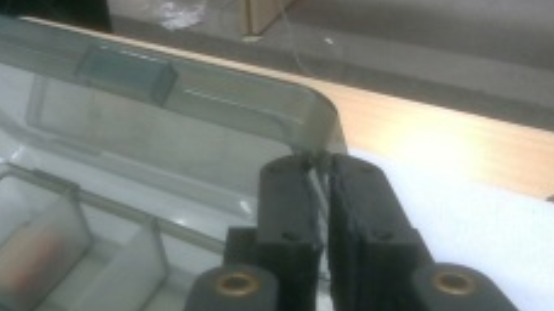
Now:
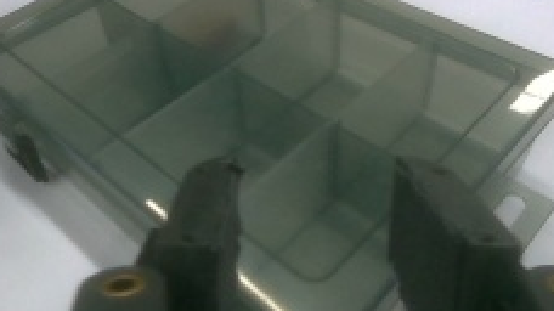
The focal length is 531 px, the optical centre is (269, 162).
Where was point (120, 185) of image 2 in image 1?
out of view
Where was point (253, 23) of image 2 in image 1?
[79, 240]
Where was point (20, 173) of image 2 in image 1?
out of view
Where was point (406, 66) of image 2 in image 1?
hidden
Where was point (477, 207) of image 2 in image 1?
on the gripper
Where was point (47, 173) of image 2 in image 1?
out of view
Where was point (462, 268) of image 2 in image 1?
on the gripper
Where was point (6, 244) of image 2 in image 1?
out of view
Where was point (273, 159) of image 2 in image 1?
out of view
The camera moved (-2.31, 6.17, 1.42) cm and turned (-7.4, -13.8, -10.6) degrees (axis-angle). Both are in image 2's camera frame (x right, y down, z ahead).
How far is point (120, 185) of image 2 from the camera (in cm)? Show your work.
Match in image 1: out of view, so can't triangulate
Depth ~ 15.7 cm
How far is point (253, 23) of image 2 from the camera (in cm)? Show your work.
Match in image 1: (79, 240)
Lens distortion: small
Without the rotation = (79, 240) rotated by (7.4, 13.8, 10.6) degrees = (210, 146)
Parallax in y = 146 - 23 = 123 px
Pixels from centre = 146 - 162 = -16 px
Depth = (focal length * move down - pixels from centre * move ahead) / parallax = (531 * 6.17 - (-16) * 1.42) / 123 = (3276.27 - (-22.72)) / 123 = 3298.99 / 123 = 26.8 cm
